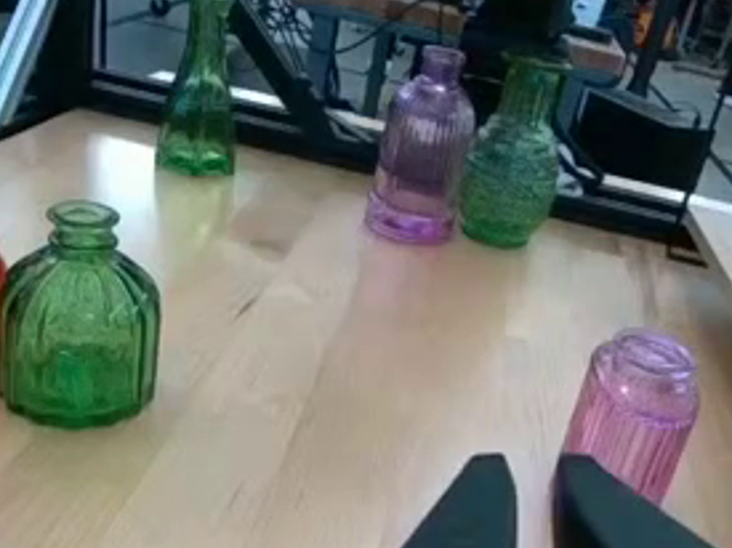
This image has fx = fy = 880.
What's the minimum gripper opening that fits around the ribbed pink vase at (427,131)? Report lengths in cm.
Looks like 5.6 centimeters.
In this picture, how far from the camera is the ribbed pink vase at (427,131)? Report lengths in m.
Maybe 0.584 meters.
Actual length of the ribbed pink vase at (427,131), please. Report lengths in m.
0.131 meters, roughly.
